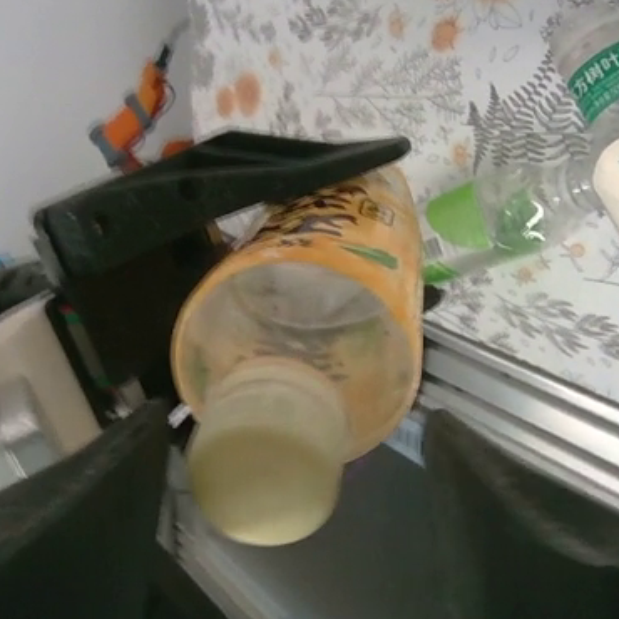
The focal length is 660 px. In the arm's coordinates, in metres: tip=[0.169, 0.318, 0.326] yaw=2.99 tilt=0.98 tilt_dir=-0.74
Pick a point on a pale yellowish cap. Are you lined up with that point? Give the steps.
Pale yellowish cap: pixel (261, 477)
Where the gripper would land if lowered straight down: (348, 395)
Offset right in the image ≈ 0.018 m (as if seen from straight overhead; perspective puts the point's pixel left of the landing spot)
Offset up in the image ≈ 0.003 m
Image right, in the arm's axes = (cos(yaw), sin(yaw)) = (cos(2.99), sin(2.99)) = (-0.989, 0.151)
Image up, in the arm's axes = (-sin(yaw), cos(yaw)) = (-0.151, -0.989)
Move = offset right × image right + offset up × image up = 0.018 × (-0.989, 0.151) + 0.003 × (-0.151, -0.989) = (-0.018, 0.000) m
Goal = tip + move = (0.169, 0.318) + (-0.018, 0.000) = (0.151, 0.318) m
Length of the move = √((-0.018)² + 0.000²) = 0.018 m
Lined up (within 0.02 m)? 0.018 < 0.02, so yes
